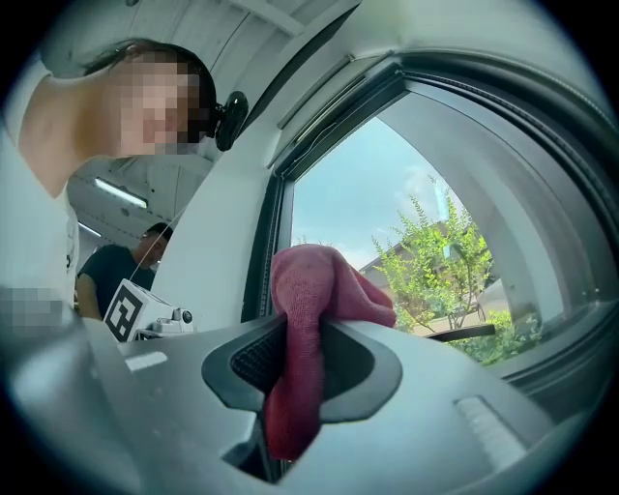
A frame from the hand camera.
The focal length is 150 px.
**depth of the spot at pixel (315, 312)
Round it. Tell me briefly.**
Maybe 10 cm.

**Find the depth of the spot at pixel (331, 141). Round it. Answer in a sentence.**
I'd estimate 53 cm.

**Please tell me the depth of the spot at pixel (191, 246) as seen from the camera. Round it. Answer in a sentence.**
I'd say 33 cm.

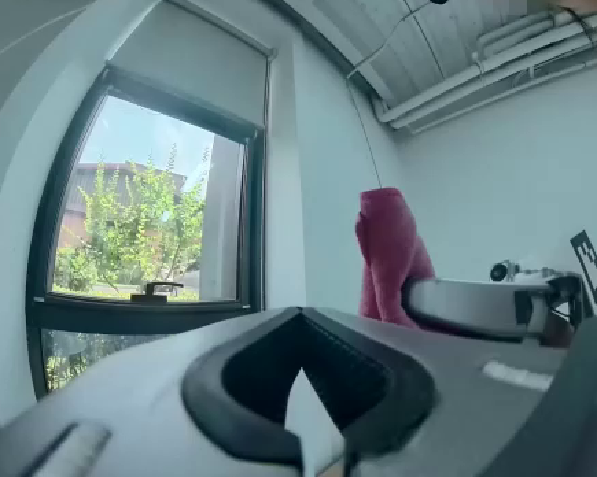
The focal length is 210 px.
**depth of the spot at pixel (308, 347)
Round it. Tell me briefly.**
Maybe 11 cm.

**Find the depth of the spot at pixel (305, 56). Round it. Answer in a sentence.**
I'd estimate 95 cm.

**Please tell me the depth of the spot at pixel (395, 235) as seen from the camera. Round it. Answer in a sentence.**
I'd say 11 cm.

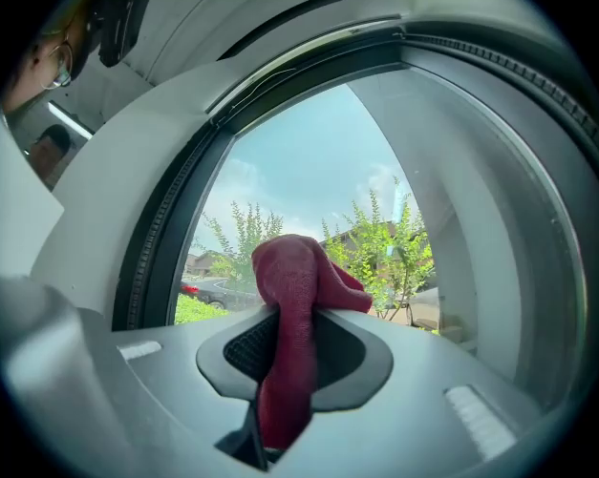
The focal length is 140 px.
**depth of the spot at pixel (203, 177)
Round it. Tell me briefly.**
Maybe 38 cm.

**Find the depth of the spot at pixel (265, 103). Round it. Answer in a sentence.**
I'd estimate 37 cm.

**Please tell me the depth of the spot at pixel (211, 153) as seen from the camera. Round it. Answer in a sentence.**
I'd say 40 cm.

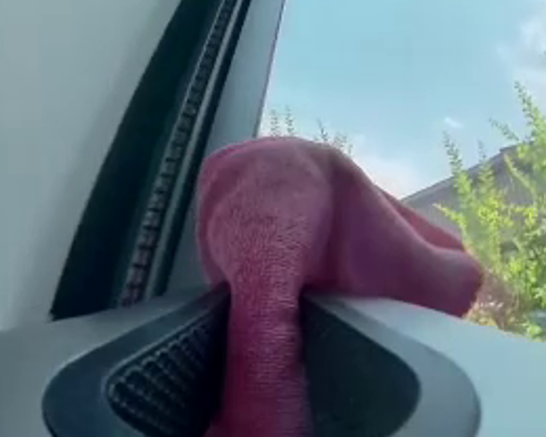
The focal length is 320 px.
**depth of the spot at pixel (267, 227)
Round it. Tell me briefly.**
Maybe 11 cm.

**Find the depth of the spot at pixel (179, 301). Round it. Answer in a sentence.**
I'd estimate 10 cm.

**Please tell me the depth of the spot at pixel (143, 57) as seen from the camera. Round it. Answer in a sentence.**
I'd say 28 cm.

